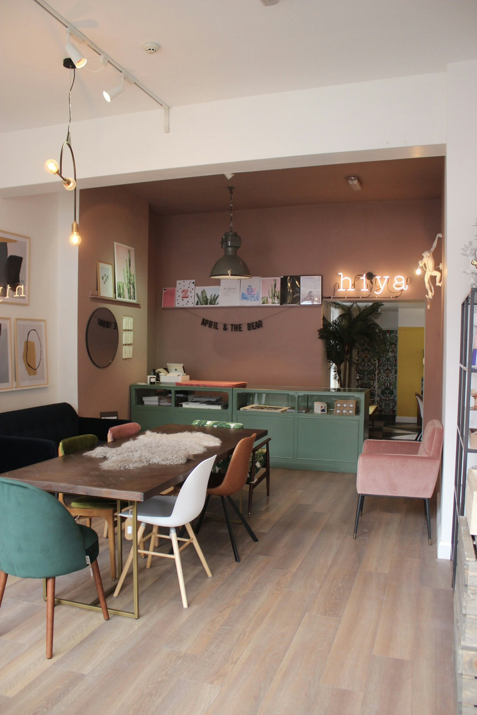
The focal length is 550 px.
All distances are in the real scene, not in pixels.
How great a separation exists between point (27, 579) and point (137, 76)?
3536 mm

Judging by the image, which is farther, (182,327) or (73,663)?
(182,327)

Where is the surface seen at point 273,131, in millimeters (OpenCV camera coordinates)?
(266, -1695, 4133)

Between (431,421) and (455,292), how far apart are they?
129cm

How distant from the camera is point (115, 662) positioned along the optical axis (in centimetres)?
267

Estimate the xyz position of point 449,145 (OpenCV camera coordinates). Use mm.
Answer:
(1432, -1435, 3729)

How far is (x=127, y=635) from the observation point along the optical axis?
115 inches

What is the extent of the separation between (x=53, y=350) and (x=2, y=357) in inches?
32.7

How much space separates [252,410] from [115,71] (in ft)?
13.8

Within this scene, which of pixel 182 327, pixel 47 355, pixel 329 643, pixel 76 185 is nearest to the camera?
pixel 329 643

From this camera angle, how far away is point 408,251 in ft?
23.9

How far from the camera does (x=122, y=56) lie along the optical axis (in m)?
3.60

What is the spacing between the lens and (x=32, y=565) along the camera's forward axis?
2.70 metres

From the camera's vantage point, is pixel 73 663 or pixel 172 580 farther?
pixel 172 580

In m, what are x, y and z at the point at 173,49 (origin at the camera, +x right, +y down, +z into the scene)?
(-0.41, -1.95, 3.49)

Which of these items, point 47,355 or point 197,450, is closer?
point 197,450

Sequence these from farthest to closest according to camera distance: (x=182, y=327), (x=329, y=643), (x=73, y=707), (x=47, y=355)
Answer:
1. (x=182, y=327)
2. (x=47, y=355)
3. (x=329, y=643)
4. (x=73, y=707)

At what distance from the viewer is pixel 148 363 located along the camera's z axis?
8.27 meters

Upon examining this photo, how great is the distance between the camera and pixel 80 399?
6.19 metres

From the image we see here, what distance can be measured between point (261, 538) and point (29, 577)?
2061 mm

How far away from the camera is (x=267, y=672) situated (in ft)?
8.56

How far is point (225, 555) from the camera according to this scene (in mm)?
4031

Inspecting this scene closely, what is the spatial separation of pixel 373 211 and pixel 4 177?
465 cm
